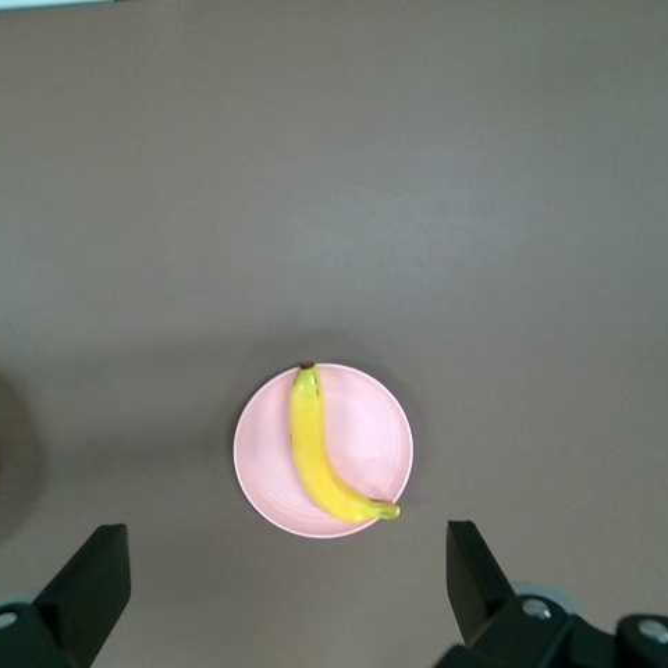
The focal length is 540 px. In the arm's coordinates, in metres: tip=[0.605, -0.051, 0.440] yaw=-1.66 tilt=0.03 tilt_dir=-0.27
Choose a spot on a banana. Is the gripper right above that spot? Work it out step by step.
Banana: at (327, 490)
Spot straight below the gripper: (307, 356)
Offset right in the image ≈ 0.019 m
Offset up in the image ≈ -0.145 m
Image right, in the arm's axes = (cos(yaw), sin(yaw)) = (cos(-1.66), sin(-1.66)) = (-0.089, -0.996)
Image up, in the arm's axes = (-sin(yaw), cos(yaw)) = (0.996, -0.089)
Move = offset right × image right + offset up × image up = 0.019 × (-0.089, -0.996) + (-0.145) × (0.996, -0.089) = (-0.146, -0.006) m
New position = tip + move = (0.605, -0.051) + (-0.146, -0.006) = (0.459, -0.057) m
Length of the move = √((-0.146)² + (-0.006)²) = 0.146 m
Lined up (within 0.02 m)? 0.146 ≥ 0.02, so no
